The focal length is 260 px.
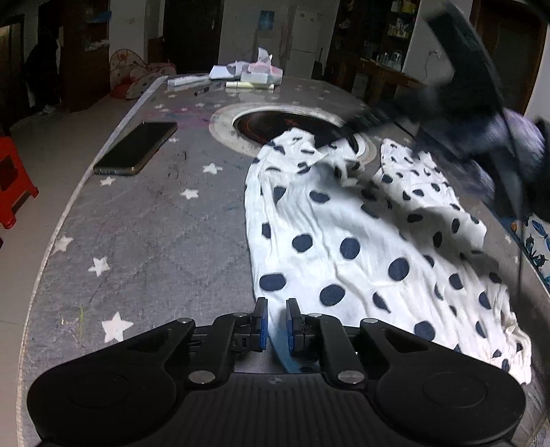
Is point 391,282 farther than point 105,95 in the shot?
No

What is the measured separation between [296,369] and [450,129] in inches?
7.95

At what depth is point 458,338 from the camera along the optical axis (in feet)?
0.546

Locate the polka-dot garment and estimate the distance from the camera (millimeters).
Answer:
(344, 241), 227 millimeters

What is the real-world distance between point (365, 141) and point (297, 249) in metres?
0.364

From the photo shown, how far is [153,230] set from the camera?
0.736 ft

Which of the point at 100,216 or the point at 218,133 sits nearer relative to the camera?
the point at 100,216

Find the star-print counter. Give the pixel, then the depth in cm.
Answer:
(144, 241), 21.4 cm

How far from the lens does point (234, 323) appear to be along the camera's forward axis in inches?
3.94

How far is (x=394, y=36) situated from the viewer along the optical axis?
2.239m

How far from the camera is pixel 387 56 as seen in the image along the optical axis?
1.968 m

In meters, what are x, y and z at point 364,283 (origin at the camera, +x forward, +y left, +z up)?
(0.193, -0.069, -0.033)

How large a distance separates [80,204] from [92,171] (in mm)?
77

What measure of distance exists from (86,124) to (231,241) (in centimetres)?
297.2

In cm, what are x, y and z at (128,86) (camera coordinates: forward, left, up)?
(247.8, 195.3, 204.4)

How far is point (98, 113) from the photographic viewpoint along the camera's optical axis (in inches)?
87.07

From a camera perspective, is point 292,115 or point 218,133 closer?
point 218,133

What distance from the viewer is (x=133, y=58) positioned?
2.580 m

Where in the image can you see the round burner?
(275, 124)

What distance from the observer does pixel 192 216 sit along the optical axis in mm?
244
